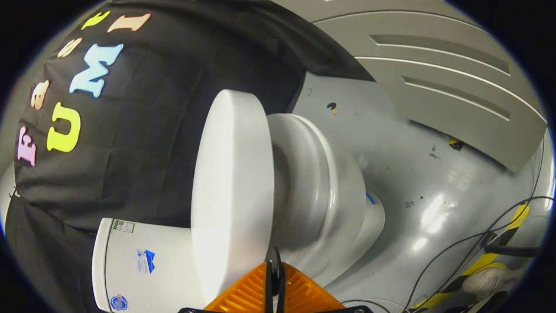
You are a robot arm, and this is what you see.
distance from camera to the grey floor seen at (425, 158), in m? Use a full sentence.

The grey floor seen at (425, 158) is at a depth of 0.472 meters.

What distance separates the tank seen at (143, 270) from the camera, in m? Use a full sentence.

From the lens, the tank seen at (143, 270) is about 0.293 meters away.

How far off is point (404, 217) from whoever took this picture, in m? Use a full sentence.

Judging by eye, point (404, 217) is 0.448 meters from the camera.

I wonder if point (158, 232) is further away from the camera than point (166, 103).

Nope.

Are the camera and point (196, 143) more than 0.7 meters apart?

Yep.

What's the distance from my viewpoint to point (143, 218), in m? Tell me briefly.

The distance from the camera to point (143, 218) is 0.952 meters.

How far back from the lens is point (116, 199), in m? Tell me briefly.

The camera is separated from point (116, 199) by 0.842 meters.

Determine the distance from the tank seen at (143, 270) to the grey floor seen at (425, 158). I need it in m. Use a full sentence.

The Euclidean distance from the tank seen at (143, 270) to the grey floor seen at (425, 158) measures 0.857 meters.

